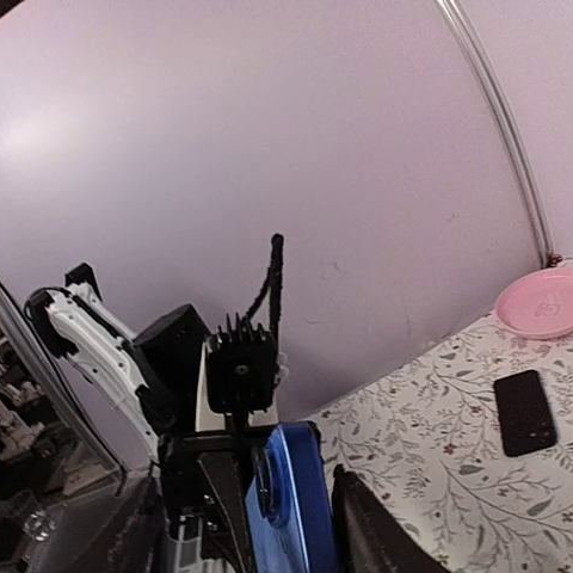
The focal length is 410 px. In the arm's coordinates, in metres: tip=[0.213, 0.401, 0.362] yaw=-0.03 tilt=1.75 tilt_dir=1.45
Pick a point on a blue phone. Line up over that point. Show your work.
Blue phone: at (287, 496)
Where the gripper would land: (258, 506)
Error right in the picture ≈ 0.011 m
Error up in the picture ≈ -0.011 m (measured in the arm's xy plane; from this camera angle, the point appears above the landing spot)
Picture right, in the arm's axes = (cos(yaw), sin(yaw)) = (cos(-0.03), sin(-0.03)) = (1.000, -0.030)
Picture up, in the arm's axes = (-sin(yaw), cos(yaw)) = (0.030, 1.000)
Move = error right × picture right + error up × picture up = 0.011 × (1.000, -0.030) + (-0.011) × (0.030, 1.000) = (0.011, -0.011) m
Goal = tip + move = (0.213, 0.401) + (0.011, -0.011) = (0.224, 0.390) m
Length of the move = √(0.011² + (-0.011)²) = 0.016 m
Lined up to begin with (within 0.02 m)? 0.016 < 0.02, so yes
